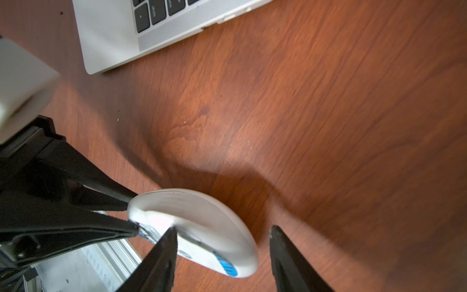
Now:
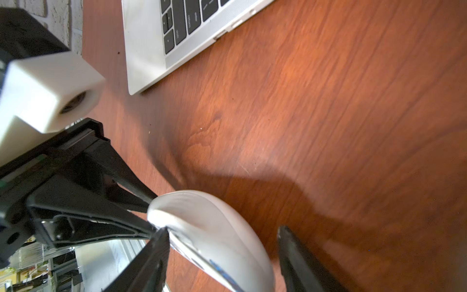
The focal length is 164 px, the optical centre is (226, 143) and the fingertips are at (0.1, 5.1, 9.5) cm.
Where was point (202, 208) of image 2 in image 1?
[201, 207]
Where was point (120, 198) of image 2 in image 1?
[89, 200]
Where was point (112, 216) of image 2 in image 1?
[88, 223]
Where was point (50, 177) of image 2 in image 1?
[1, 195]
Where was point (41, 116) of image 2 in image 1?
out of view
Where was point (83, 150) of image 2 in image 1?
[35, 155]
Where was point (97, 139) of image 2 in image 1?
[51, 139]
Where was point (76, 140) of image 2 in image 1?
[20, 143]
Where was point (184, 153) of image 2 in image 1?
[164, 145]
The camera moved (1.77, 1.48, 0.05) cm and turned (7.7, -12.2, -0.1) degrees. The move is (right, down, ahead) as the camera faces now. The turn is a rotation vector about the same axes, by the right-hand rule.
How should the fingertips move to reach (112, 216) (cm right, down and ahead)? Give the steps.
In image 1: (88, 223)
Lens distortion: small
Corrected for the turn = (88, 223) rotated by (-7.7, 12.2, 0.1) degrees = (132, 238)
Shift in y = 238 - 216 = 22 px
Pixels from centre = 238 - 143 = 95 px
Depth = (focal length * move down - pixels from centre * move ahead) / shift = (164 * 1.48 - 95 * 0.05) / 22 = (242.72 - 4.75) / 22 = 237.97 / 22 = 10.8 cm
Right of the camera ≈ -7.5 cm
Down from the camera ≈ 4.5 cm
From the fingertips = (right, down, depth) - fingertips = (-7.5, 4.5, 10.8) - (0.1, 5.1, 9.5) = (-7.6, -0.6, 1.3) cm
Between the fingers? no
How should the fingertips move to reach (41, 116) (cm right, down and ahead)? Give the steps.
In image 1: out of view, so can't triangulate
Depth by eye ≈ 8.0 cm
Right of the camera = (x - centre x) * depth / focal length = (41 - 226) * 8.0 / 164 = -9.0 cm
Down from the camera = (y - centre y) * depth / focal length = (116 - 143) * 8.0 / 164 = -1.3 cm
From the fingertips = (right, down, depth) - fingertips = (-9.0, -1.3, 8.0) - (0.1, 5.1, 9.5) = (-9.1, -6.4, -1.5) cm
Between the fingers? no
